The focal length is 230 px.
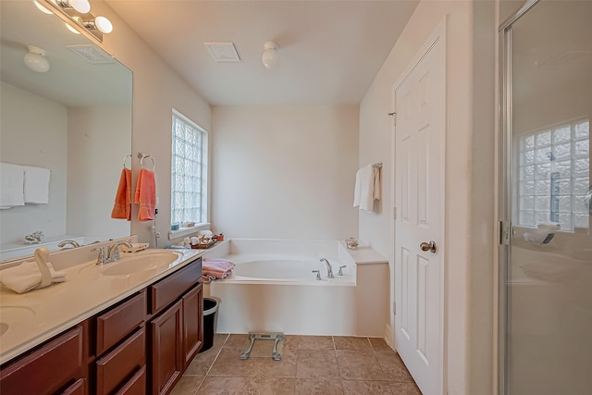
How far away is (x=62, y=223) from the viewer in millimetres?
1308

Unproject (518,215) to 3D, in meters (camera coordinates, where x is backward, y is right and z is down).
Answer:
(-1.08, 1.03, 0.08)

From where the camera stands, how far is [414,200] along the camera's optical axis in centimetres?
156

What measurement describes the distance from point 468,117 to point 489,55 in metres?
0.30

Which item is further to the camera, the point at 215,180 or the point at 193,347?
the point at 215,180

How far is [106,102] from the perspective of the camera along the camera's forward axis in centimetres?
158

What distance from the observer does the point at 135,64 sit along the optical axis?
1840 millimetres

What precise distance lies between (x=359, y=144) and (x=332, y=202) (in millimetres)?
905

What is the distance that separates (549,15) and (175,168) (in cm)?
309

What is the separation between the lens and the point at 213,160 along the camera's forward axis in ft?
11.1

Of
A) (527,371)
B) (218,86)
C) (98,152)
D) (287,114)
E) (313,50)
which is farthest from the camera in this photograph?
(287,114)

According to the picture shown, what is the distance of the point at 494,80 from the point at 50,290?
2.18 metres

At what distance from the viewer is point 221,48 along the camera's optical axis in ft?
6.66

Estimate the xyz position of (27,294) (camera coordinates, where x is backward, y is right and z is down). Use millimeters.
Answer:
(-945, -1093, 395)

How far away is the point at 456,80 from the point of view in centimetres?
115

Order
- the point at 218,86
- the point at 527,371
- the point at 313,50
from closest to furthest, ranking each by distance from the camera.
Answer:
the point at 527,371 < the point at 313,50 < the point at 218,86

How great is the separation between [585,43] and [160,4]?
7.64 feet

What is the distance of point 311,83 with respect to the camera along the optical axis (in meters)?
2.67

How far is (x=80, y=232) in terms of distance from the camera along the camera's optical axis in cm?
140

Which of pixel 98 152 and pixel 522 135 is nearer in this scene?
pixel 522 135

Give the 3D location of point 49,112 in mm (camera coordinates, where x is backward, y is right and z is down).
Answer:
(-1219, -1292, -446)

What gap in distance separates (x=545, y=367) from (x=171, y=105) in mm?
3221

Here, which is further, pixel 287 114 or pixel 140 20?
pixel 287 114
